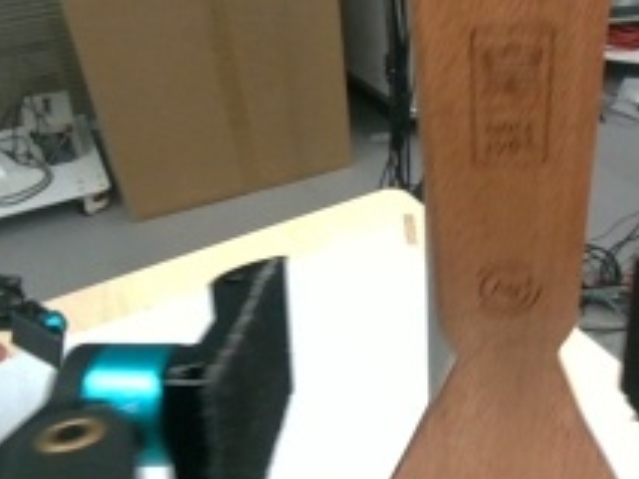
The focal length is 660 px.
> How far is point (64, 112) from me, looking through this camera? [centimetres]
234.1 centimetres.
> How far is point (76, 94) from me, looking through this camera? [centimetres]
257.5 centimetres.
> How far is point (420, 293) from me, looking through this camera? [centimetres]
62.0 centimetres.
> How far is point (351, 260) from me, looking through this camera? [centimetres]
68.1 centimetres.
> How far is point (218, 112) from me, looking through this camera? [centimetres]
203.4 centimetres.
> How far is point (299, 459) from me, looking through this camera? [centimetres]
47.3 centimetres.
